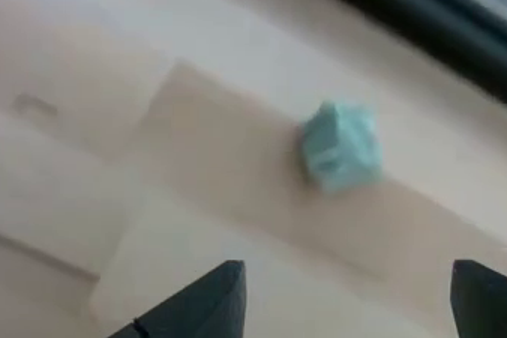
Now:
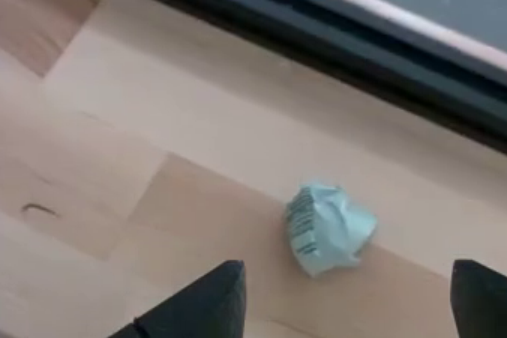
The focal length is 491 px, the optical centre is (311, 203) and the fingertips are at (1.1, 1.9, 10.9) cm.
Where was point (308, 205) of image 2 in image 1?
[333, 122]
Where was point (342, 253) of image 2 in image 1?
[366, 172]
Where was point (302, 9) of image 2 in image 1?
out of view
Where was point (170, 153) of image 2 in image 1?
[180, 59]
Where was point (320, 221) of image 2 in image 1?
[345, 139]
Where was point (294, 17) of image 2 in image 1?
out of view
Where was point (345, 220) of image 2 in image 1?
[373, 139]
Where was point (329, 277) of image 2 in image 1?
[342, 193]
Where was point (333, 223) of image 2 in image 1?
[360, 142]
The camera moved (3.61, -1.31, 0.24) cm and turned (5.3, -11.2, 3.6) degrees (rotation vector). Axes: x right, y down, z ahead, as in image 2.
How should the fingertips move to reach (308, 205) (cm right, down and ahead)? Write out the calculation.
In image 1: (333, 122)
Lens distortion: small
Corrected for the turn = (333, 122) rotated by (-5.3, 11.2, -3.6) degrees = (427, 162)
Disparity in x = 427 − 308 = 119 px
Pixels from centre = 427 − 311 = 116 px
Depth = (focal length × move right − pixels from centre × move ahead) / disparity = (491 × 3.61 − 116 × 0.24) / 119 = (1772.51 − 27.84) / 119 = 1744.67 / 119 = 14.7 cm
Right of the camera = (x − centre x) × depth / focal length = (308 − 311) × 14.7 / 491 = -0.1 cm
Down from the camera = (y − centre y) × depth / focal length = (205 − 203) × 14.7 / 491 = 0.1 cm
Offset = (right, down, depth) − fingertips = (-0.1, 0.1, 14.7) − (1.1, 1.9, 10.9) = (-1.2, -1.8, 3.8) cm
Is that point where the fingertips would close? no
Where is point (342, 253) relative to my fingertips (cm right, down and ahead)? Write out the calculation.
In image 1: (366, 172)
Lens distortion: small
Corrected for the turn = (366, 172) rotated by (-5.3, 11.2, -3.6) degrees = (466, 211)
Disparity in x = 466 − 342 = 124 px
Pixels from centre = 466 − 311 = 155 px
Depth = (focal length × move right − pixels from centre × move ahead) / disparity = (491 × 3.61 − 155 × 0.24) / 124 = (1772.51 − 37.2) / 124 = 1735.31 / 124 = 14.0 cm
Right of the camera = (x − centre x) × depth / focal length = (342 − 311) × 14.0 / 491 = 0.9 cm
Down from the camera = (y − centre y) × depth / focal length = (253 − 203) × 14.0 / 491 = 1.4 cm
Offset = (right, down, depth) − fingertips = (0.9, 1.4, 14.0) − (1.1, 1.9, 10.9) = (-0.2, -0.5, 3.1) cm
Is that point where the fingertips would close? no
